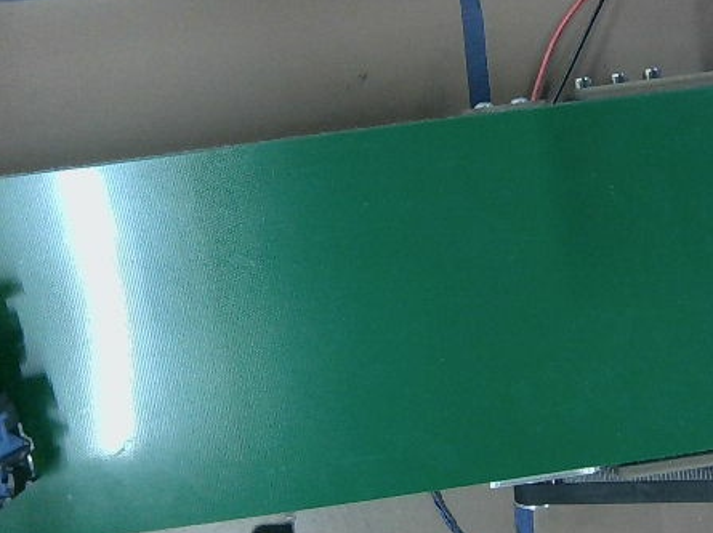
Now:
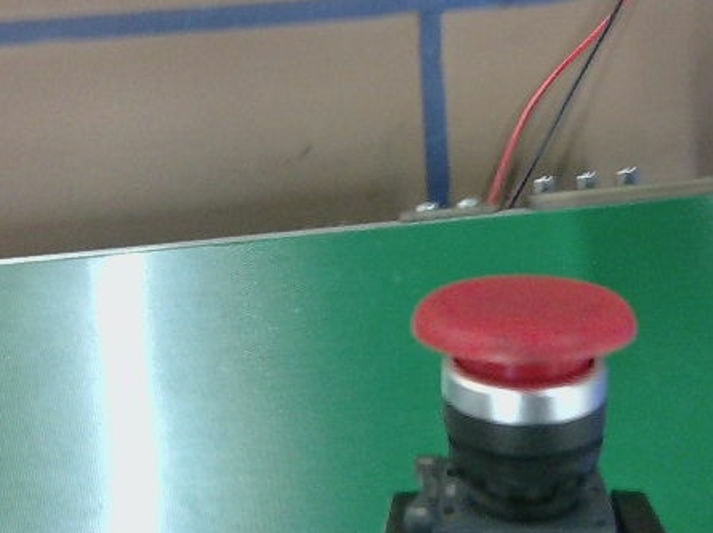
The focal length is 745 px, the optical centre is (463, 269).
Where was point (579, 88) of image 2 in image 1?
[599, 16]
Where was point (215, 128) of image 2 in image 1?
[281, 61]
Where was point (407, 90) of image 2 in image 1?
[450, 22]
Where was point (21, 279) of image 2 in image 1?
[137, 171]
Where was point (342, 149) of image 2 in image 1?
[394, 76]
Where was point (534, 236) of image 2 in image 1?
[580, 119]
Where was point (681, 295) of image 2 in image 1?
[706, 167]
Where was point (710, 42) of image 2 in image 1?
out of view
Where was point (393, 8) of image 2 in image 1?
out of view
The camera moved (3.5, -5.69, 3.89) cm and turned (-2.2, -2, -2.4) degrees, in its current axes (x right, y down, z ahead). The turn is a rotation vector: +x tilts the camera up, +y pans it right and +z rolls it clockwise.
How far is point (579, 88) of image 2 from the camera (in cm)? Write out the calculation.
Match in image 1: (599, 16)
Lens distortion: small
Corrected for the turn = (599, 16) rotated by (2.2, 2, 2.4) degrees = (639, -12)
Disparity in y = -12 - 88 = -100 px
Pixels from centre = -12 - 269 = -281 px
Depth = (focal length * move down - pixels from centre * move ahead) / disparity = (745 * (-5.69) - (-281) * 3.89) / (-100) = (-4239.05 - (-1093.09)) / (-100) = -3145.96 / (-100) = 31.5 cm
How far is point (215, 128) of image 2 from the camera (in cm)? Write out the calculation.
Match in image 1: (281, 61)
Lens distortion: small
Corrected for the turn = (281, 61) rotated by (2.2, 2, 2.4) degrees = (316, 25)
Disparity in y = 25 - 128 = -103 px
Pixels from centre = 25 - 269 = -244 px
Depth = (focal length * move down - pixels from centre * move ahead) / disparity = (745 * (-5.69) - (-244) * 3.89) / (-103) = (-4239.05 - (-949.16)) / (-103) = -3289.89 / (-103) = 31.9 cm
